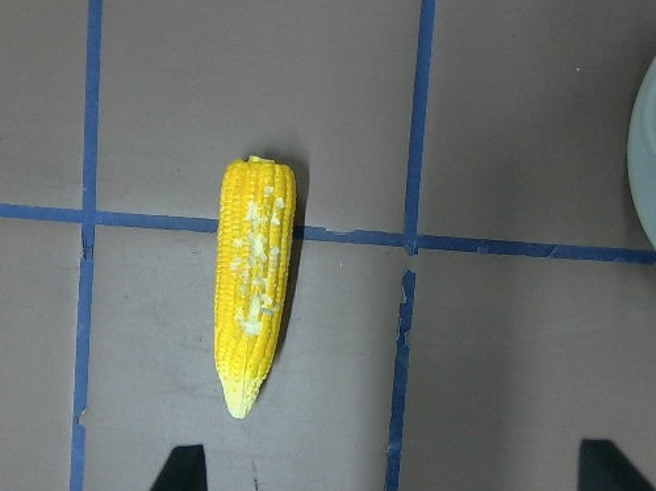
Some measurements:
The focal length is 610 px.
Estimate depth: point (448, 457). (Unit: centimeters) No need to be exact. 46
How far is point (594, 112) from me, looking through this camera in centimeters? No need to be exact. 43
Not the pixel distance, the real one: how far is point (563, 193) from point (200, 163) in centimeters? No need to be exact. 26
